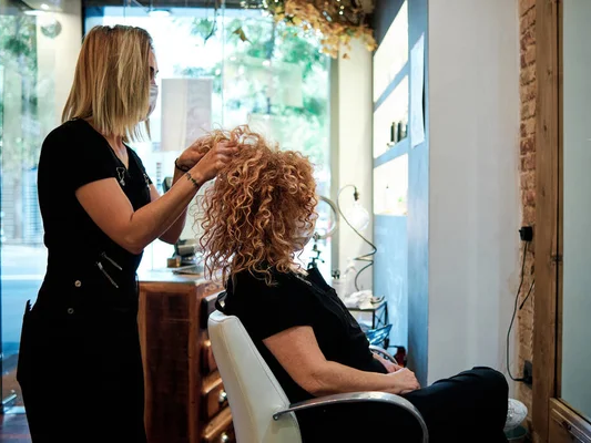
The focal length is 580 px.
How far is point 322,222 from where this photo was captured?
208 inches

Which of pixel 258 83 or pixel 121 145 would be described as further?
pixel 258 83

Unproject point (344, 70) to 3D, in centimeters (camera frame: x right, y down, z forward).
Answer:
(42, -131, 502)

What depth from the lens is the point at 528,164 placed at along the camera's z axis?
2645mm

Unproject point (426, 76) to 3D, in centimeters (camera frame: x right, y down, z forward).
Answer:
(63, -70, 280)

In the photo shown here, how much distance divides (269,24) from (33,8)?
6.62 feet

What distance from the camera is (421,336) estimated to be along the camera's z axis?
2.92 m

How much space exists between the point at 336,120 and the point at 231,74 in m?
1.01

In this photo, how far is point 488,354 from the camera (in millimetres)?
2815

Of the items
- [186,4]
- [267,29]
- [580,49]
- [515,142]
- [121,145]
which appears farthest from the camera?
[267,29]

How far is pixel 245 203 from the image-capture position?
1.57m

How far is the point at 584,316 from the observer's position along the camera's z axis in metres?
2.33

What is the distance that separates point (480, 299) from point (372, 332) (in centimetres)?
57

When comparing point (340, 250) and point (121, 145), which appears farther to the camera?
point (340, 250)

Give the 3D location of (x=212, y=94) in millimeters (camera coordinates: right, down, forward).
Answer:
(-558, -853, 3932)

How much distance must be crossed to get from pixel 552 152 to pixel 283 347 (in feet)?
4.98

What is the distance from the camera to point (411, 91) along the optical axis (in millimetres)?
3131

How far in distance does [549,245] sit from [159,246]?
7.97ft

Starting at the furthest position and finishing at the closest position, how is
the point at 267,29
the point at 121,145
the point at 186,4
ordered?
the point at 267,29 → the point at 186,4 → the point at 121,145

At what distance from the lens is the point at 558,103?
7.75ft

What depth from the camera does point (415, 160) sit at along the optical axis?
10.1ft

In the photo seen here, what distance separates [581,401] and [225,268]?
1662mm

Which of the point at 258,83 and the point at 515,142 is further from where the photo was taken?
the point at 258,83
